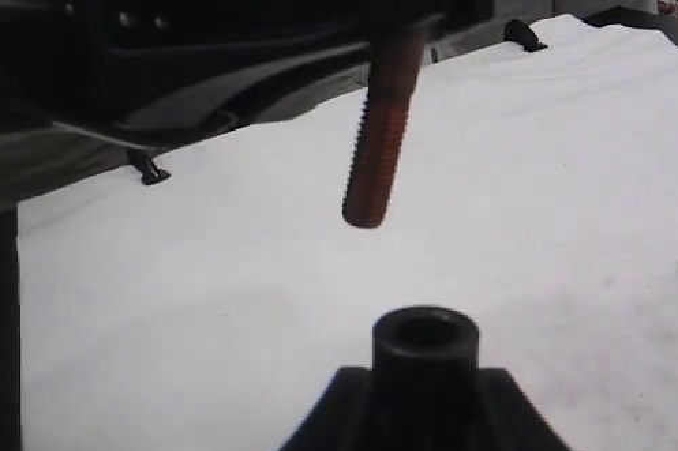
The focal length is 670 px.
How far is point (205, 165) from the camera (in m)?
0.601
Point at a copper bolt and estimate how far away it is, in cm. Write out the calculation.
Location: (394, 64)
Opposite edges: (363, 226), (402, 31)
Apparent size = sqrt((402 - 363)^2 + (226 - 31)^2) = 199 px
Actual size ≈ 3.9 cm
Depth = focal length * actual size / apparent size = 670 * 3.9 / 199 = 13.1 cm
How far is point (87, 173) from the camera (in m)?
0.628
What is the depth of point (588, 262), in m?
0.394
